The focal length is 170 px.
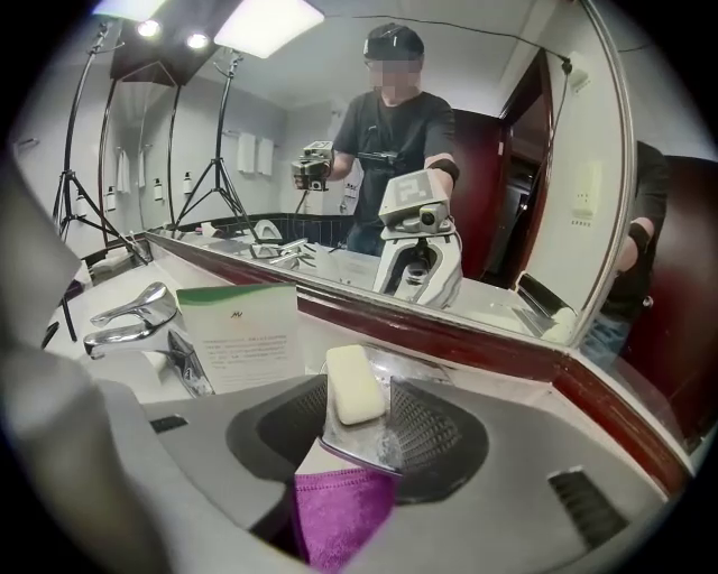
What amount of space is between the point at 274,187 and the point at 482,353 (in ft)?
7.025

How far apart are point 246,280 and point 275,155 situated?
2029 millimetres

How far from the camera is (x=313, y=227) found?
1.745 meters

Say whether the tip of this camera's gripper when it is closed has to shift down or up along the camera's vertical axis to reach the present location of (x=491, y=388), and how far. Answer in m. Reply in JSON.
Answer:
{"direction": "down", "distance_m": 0.035}

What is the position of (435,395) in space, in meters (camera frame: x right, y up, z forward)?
(0.038, -0.052, 0.073)

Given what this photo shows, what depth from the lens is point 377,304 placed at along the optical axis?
0.132m

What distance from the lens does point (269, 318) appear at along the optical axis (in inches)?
4.64

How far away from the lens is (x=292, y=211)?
1730 millimetres

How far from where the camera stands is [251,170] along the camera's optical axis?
1217 mm

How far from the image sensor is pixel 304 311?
0.511 feet

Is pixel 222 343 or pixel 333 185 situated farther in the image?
pixel 333 185

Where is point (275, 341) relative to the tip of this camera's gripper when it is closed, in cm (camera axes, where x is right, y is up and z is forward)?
(-6.1, 1.2, 1.8)

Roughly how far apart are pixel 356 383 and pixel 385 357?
0.126 ft

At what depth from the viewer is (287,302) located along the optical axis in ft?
0.391

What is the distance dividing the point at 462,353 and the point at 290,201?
2.079m

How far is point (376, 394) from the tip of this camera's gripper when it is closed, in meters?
0.030

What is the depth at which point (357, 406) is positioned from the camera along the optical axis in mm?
106

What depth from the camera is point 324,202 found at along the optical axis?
1647 mm

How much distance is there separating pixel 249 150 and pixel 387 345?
1.924 m

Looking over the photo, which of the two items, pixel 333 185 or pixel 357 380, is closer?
pixel 357 380

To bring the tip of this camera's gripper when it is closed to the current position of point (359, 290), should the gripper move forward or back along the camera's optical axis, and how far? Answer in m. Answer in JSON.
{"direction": "forward", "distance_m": 0.032}

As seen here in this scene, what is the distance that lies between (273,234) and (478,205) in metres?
1.844

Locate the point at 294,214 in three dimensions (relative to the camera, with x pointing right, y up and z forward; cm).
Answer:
(-74.7, 86.5, 174.0)

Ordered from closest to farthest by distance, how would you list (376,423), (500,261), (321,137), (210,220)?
(376,423), (210,220), (321,137), (500,261)

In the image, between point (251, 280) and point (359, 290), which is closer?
point (359, 290)

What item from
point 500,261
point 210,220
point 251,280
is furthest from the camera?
point 500,261

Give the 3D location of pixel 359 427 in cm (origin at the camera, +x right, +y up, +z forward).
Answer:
(-0.1, -8.7, 9.0)
